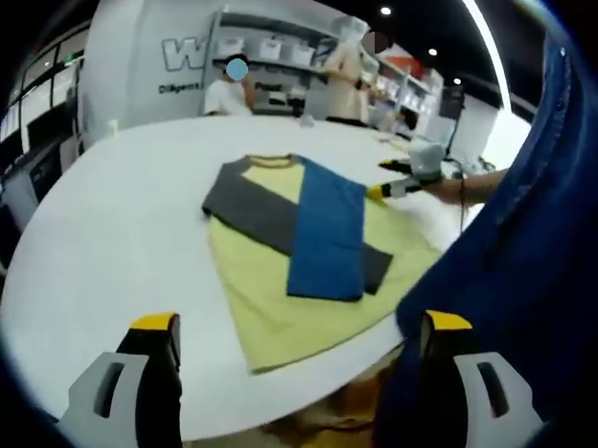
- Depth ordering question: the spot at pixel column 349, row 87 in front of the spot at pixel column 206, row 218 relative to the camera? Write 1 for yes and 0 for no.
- 0
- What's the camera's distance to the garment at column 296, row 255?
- I'd say 257 mm.
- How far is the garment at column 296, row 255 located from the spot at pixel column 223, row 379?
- approx 171 mm
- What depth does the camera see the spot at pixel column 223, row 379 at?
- It's 127 mm away.
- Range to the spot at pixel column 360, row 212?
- That's 369 mm.
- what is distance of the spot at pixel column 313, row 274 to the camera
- 237 mm or so.
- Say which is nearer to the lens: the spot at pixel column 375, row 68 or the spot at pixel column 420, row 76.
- Going with the spot at pixel column 375, row 68.
